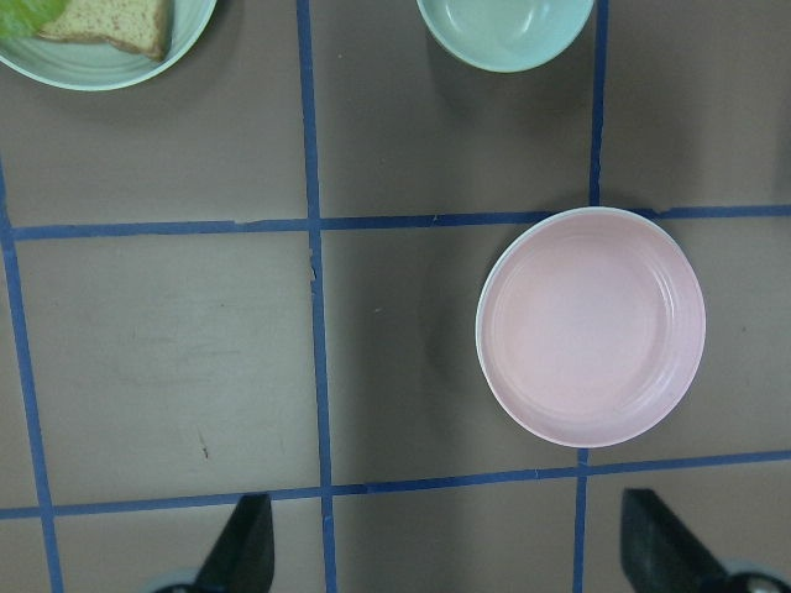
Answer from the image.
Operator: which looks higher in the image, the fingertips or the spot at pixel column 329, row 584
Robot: The fingertips
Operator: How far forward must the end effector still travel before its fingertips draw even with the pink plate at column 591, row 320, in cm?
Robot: About 35.5 cm
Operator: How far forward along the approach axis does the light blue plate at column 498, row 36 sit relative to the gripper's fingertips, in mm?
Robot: About 326 mm
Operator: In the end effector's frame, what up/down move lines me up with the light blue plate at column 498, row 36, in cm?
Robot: 23.2 cm up
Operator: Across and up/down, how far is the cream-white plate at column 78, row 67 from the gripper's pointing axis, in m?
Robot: 0.254 m left and 0.199 m up
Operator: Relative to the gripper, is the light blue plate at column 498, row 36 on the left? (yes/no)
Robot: No
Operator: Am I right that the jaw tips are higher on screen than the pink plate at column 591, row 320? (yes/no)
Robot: No
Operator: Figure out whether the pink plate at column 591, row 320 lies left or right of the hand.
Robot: Right
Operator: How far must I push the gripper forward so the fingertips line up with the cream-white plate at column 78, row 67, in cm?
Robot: About 28.8 cm
